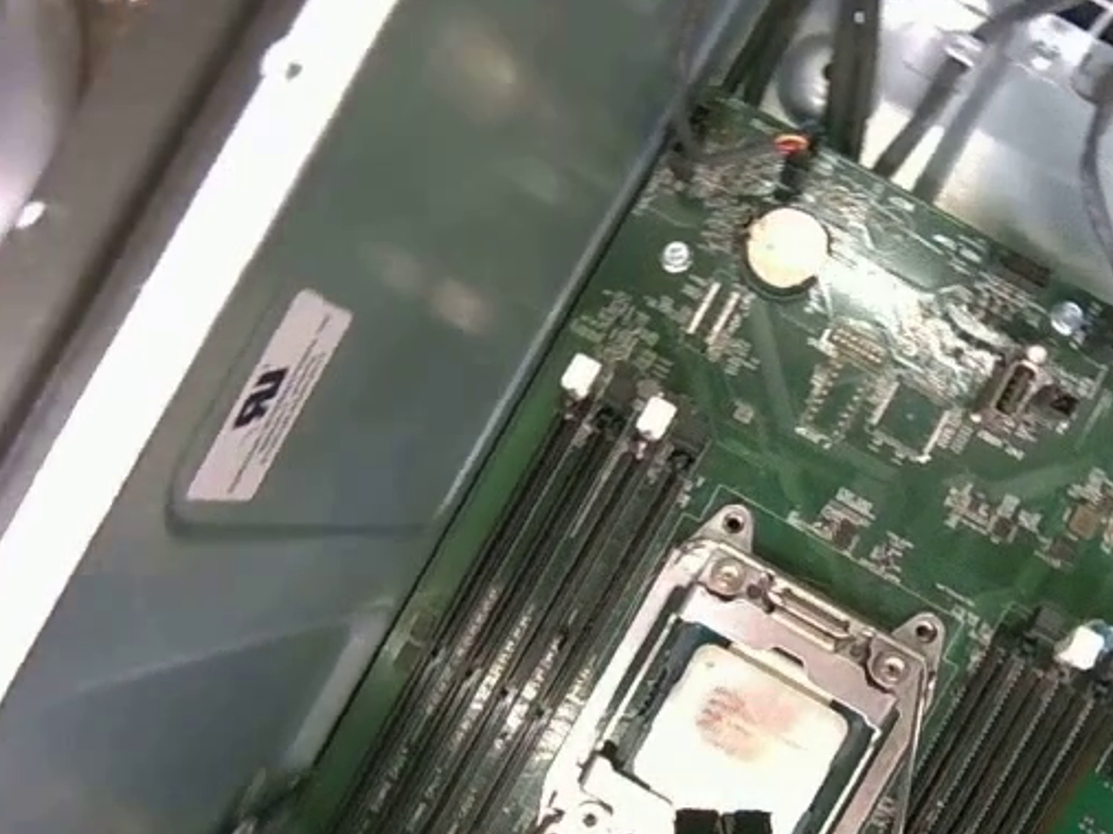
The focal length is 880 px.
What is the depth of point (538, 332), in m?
0.22
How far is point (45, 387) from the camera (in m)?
0.07
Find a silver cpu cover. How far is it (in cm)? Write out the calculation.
Position in the image: (745, 692)
Edge pixels: (609, 664), (872, 810)
Span in pixels = √((872 - 609)² + (810 - 664)²) = 301 px
Real span ≈ 7.6 cm
Distance from the camera = focal length × real span / span in pixels = 880 × 7.6 / 301 = 22.2 cm
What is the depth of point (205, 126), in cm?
7.5
